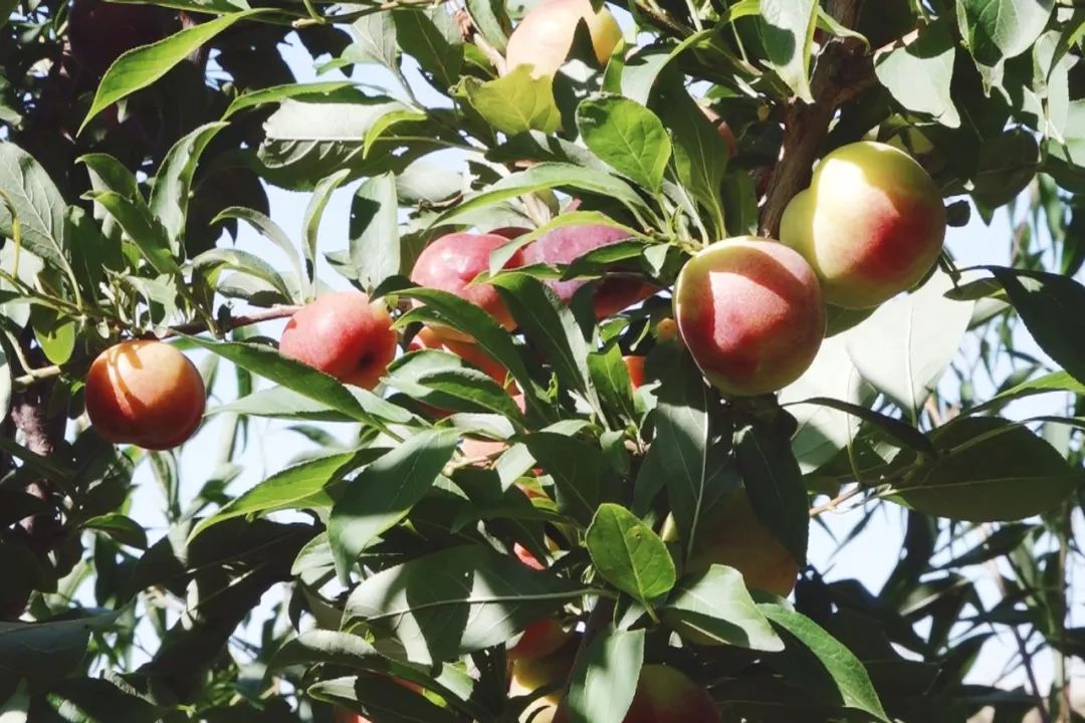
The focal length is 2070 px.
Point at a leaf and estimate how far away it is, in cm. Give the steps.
Pixel: (458, 601)
Endpoints: (343, 613), (595, 590)
Span in the image = √((595 − 343)² + (613 − 590)²) = 253 px
True span ≈ 9.4 cm
Distance from the camera = focal length × true span ÷ span in the image = 2070 × 9.4 ÷ 253 = 76.9 cm
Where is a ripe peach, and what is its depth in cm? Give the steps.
Pixel: (867, 223)
Endpoints: (839, 305), (893, 148)
Span in the image = √((893 − 839)² + (305 − 148)²) = 166 px
True span ≈ 6.2 cm
Distance from the camera = focal length × true span ÷ span in the image = 2070 × 6.2 ÷ 166 = 77.3 cm
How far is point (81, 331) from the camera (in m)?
0.994
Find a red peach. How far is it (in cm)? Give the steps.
Pixel: (749, 314)
Endpoints: (722, 241), (777, 390)
Span in the image = √((777 − 722)² + (390 − 241)²) = 159 px
True span ≈ 5.8 cm
Distance from the camera = focal length × true span ÷ span in the image = 2070 × 5.8 ÷ 159 = 75.5 cm
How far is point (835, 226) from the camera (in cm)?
76.3
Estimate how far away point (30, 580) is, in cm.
101.8
